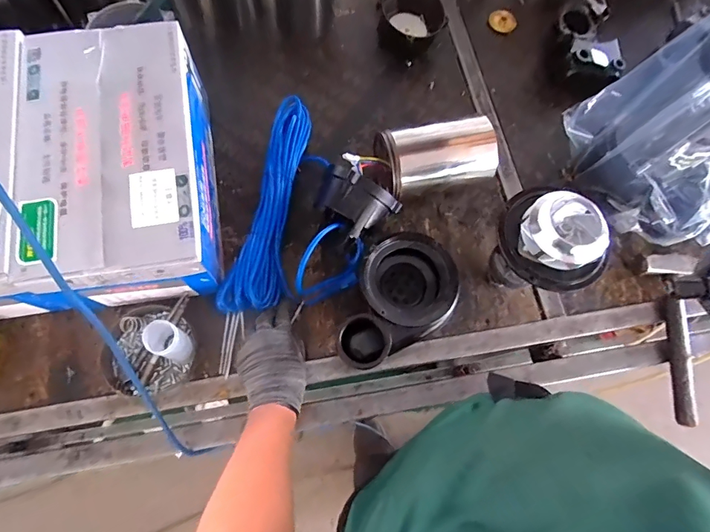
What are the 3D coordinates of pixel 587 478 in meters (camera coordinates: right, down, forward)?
(0.162, 0.149, 0.304)

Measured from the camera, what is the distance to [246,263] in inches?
26.04

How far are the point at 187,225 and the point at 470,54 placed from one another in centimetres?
69.5

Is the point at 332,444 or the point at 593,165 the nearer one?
the point at 593,165

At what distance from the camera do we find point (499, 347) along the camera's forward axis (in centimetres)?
68.7

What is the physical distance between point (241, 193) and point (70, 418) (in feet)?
1.49

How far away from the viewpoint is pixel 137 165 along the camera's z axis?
0.56 metres

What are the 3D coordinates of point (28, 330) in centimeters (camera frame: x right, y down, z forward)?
(-52.1, 10.2, 64.1)

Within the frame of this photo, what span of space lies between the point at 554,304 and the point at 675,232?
201 mm

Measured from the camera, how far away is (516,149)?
0.83 metres

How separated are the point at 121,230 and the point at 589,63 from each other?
876 millimetres

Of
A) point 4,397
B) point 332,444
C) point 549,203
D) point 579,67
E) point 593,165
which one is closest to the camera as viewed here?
point 549,203

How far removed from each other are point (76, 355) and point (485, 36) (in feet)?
3.26

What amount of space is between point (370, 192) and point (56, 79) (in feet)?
1.60

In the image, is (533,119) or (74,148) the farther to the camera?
(533,119)

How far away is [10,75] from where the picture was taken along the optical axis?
0.58 meters

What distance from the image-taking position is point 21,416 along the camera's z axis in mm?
607

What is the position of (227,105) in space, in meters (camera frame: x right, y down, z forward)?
(-0.246, -0.310, 0.796)

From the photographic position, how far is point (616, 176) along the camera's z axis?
0.71m

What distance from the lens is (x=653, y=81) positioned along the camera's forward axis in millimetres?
668

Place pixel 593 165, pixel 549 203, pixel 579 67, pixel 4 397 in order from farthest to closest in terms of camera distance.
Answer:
pixel 579 67, pixel 593 165, pixel 4 397, pixel 549 203

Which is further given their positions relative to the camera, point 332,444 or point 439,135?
point 332,444

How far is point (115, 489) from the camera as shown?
1.31 m
